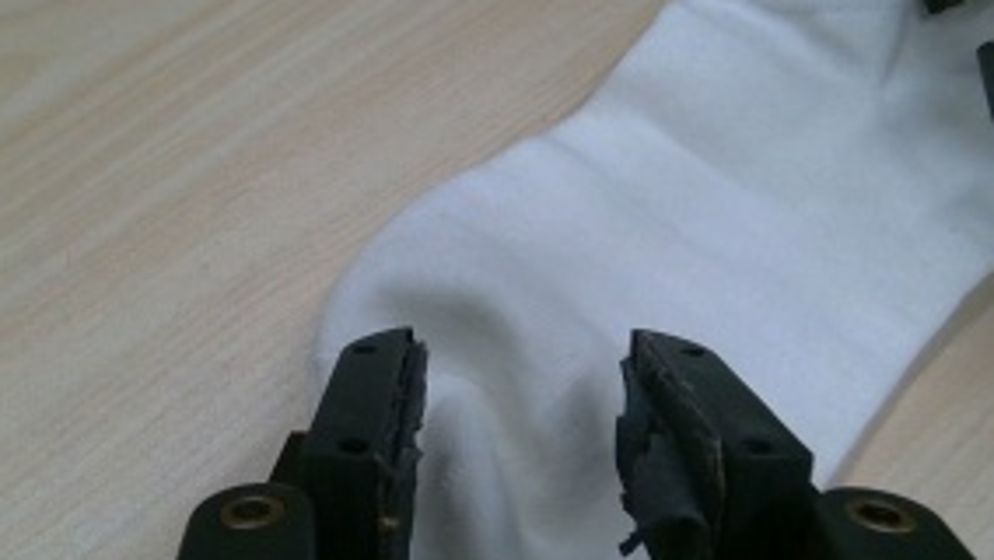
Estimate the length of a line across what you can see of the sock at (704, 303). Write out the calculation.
Actual size: about 8.0 cm
Edge pixels: (551, 132), (842, 458)
Apparent size = sqrt((842 - 551)^2 + (458 - 132)^2) = 437 px
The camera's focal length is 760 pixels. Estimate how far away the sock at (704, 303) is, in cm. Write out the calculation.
Distance = focal length * actual size / apparent size = 760 * 8.0 / 437 = 13.9 cm
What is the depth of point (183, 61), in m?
0.166
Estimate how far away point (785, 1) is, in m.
0.164
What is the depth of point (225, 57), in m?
0.167
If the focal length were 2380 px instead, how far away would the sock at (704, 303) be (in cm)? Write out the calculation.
Distance = focal length * actual size / apparent size = 2380 * 8.0 / 437 = 43.6 cm
